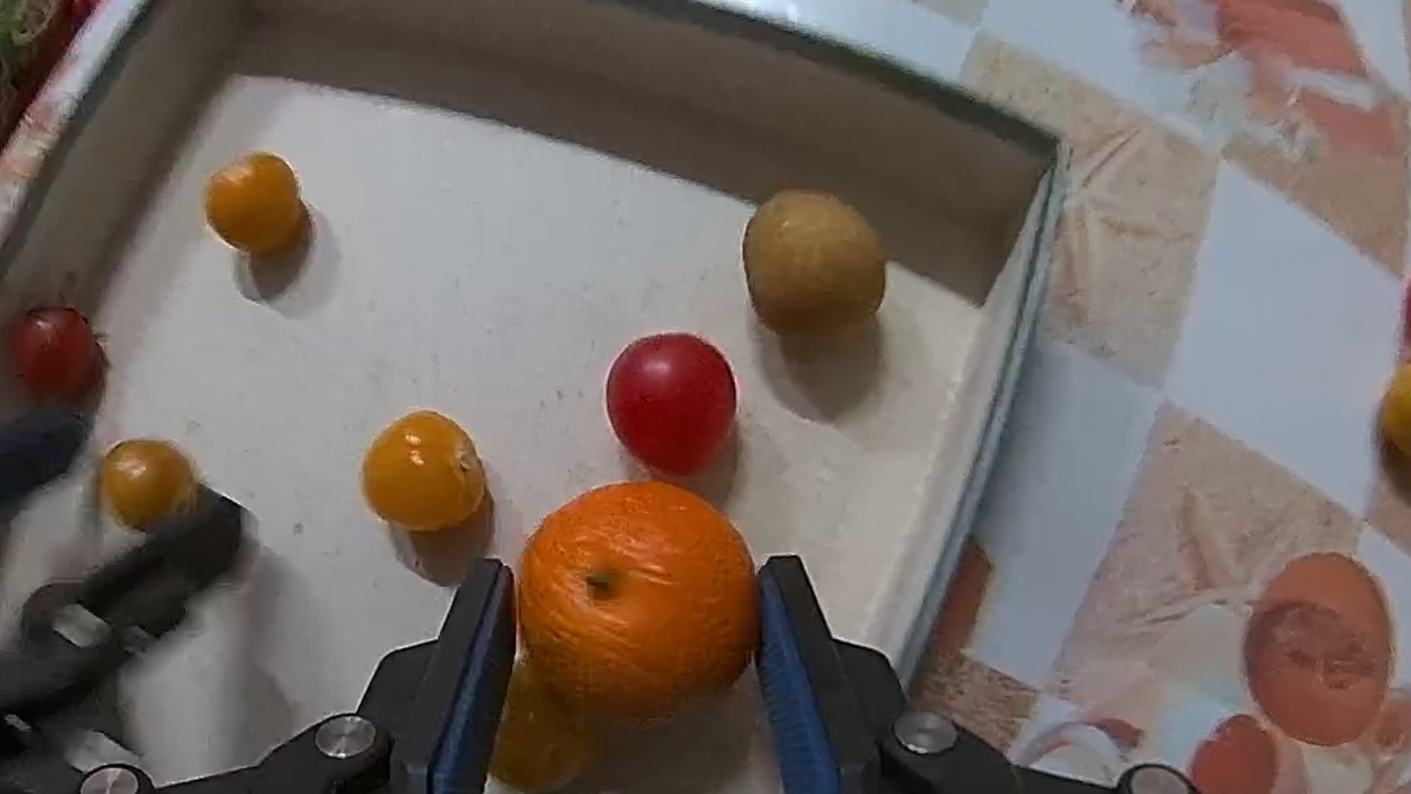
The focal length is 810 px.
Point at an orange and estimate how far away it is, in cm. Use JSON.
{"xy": [637, 601], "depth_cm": 10.3}
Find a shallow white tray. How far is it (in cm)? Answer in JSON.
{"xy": [1017, 323], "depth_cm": 11.7}
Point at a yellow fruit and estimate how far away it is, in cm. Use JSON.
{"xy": [540, 731], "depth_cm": 12.3}
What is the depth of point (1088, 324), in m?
0.145
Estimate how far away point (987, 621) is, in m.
0.136
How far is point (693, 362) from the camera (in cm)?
13.2
